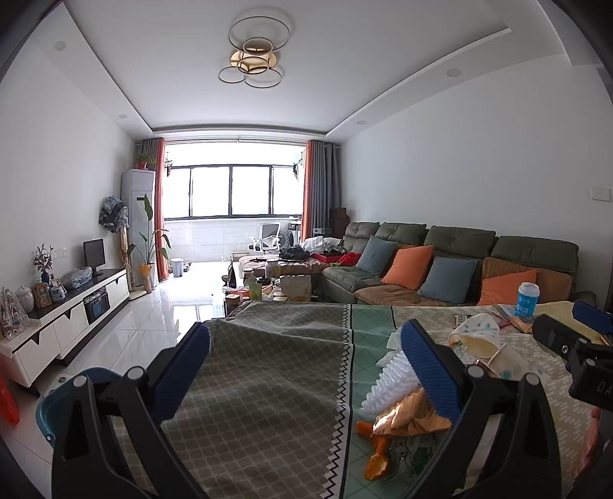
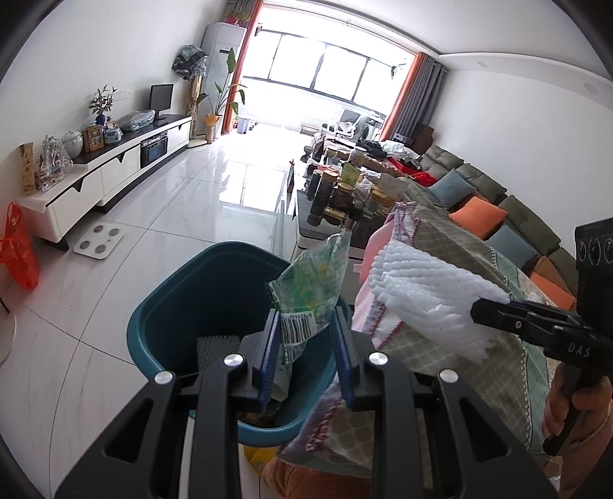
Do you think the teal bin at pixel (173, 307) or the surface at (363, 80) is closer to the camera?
the teal bin at pixel (173, 307)
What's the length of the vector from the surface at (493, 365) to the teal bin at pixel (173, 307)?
around 0.35m
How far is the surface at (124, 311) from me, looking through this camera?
around 0.75m
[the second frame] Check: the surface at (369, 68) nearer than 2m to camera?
no
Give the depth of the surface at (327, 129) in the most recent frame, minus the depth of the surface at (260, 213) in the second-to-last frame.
-1.28m
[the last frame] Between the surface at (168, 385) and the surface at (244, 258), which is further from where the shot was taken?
the surface at (244, 258)
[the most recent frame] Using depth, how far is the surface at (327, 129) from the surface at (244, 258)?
around 4.06m
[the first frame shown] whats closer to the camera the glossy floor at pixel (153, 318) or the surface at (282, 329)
the surface at (282, 329)
